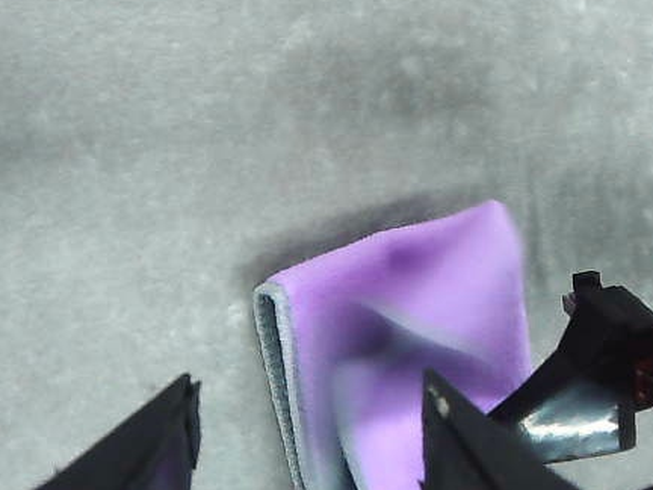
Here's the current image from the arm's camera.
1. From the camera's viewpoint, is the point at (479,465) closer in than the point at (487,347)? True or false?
True.
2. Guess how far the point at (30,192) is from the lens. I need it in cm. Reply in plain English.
About 24.8 cm.
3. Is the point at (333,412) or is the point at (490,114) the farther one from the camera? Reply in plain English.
It's the point at (490,114).
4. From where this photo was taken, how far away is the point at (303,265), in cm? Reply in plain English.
27.4 cm.
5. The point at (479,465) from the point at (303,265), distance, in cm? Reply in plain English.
Best guess: 18.4 cm.
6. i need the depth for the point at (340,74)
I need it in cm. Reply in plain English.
31.1 cm or so.
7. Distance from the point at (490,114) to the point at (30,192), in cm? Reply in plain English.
That's roughly 22.1 cm.
